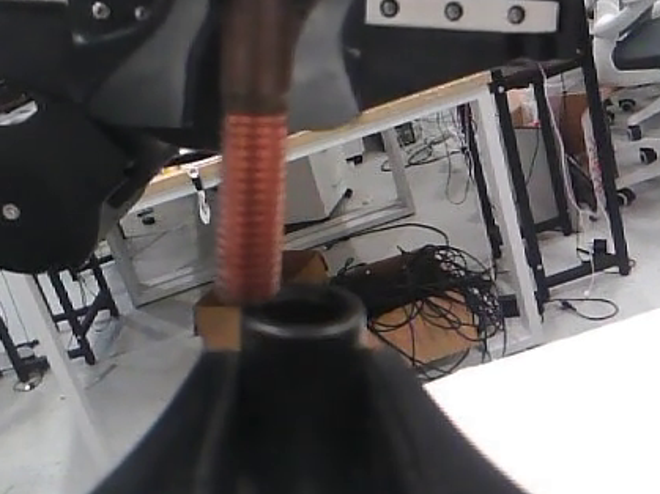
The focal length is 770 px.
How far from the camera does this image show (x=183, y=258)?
324.2 cm

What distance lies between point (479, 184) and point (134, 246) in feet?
5.745

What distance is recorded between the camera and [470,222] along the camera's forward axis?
9.223 feet

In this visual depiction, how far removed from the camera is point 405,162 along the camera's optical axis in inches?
140.13

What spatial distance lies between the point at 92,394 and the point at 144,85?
8.190 feet

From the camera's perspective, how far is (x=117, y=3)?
151 millimetres

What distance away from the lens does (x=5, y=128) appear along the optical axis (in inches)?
9.20

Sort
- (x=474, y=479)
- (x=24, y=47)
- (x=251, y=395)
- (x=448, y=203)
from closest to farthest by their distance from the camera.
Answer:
(x=474, y=479) → (x=251, y=395) → (x=24, y=47) → (x=448, y=203)

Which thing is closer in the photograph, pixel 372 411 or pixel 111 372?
pixel 372 411

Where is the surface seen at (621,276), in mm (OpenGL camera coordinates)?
(823, -80, -2233)

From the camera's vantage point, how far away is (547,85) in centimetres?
237.8

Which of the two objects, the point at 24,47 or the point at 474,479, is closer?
the point at 474,479

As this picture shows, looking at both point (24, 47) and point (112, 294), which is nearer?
point (24, 47)

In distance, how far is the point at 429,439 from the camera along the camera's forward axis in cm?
9.1

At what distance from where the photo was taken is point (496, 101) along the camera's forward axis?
2.004 metres

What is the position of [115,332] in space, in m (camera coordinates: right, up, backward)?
(-0.796, -0.318, -2.865)

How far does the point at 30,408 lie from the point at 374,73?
2.621 meters

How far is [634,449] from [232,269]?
59.1cm

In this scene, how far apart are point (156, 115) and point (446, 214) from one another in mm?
2821

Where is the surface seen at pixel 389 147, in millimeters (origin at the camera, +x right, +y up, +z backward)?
(245, 409, -3127)

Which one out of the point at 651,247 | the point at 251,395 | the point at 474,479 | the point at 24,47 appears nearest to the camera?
the point at 474,479

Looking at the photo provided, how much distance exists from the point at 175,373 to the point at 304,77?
240.4 cm

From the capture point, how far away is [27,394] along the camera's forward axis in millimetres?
2639
